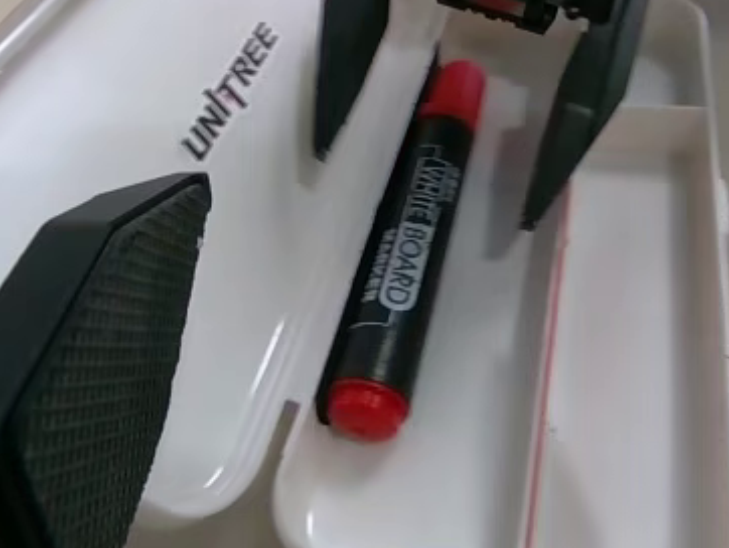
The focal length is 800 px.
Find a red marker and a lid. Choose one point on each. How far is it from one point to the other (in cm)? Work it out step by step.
Red marker: pixel (369, 401), depth ≈ 18.1 cm
Lid: pixel (162, 99), depth ≈ 19.3 cm
Difference in the image plane ≈ 8.7 cm
Depth difference = 19.3 − 18.1 = 1.2 cm
Total distance = √(difference in the image plane² + depth difference²) = √(8.7² + 1.2²) = 8.8 cm
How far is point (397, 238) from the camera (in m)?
0.211
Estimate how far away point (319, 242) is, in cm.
20.9
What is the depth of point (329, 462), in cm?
18.5
